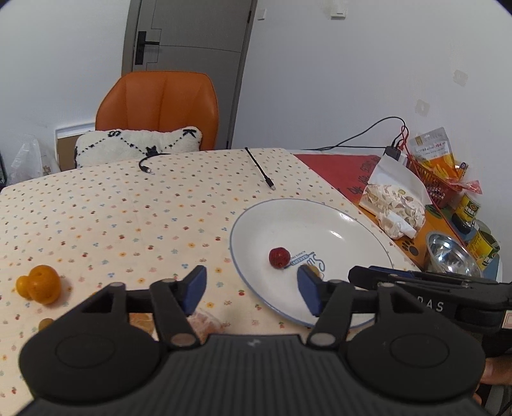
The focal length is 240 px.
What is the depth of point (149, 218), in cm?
31.7
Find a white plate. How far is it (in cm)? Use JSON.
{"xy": [319, 236], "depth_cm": 33.4}
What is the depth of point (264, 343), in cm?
5.8
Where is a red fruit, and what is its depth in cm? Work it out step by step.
Location: (278, 256)
Edges: (268, 257), (290, 257)
Size in pixels = 290 - 268 = 22 px
Physical size ≈ 2.5 cm
Distance = focal length * physical size / size in pixels = 240 * 2.5 / 22 = 27.3 cm
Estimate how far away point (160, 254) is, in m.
0.27
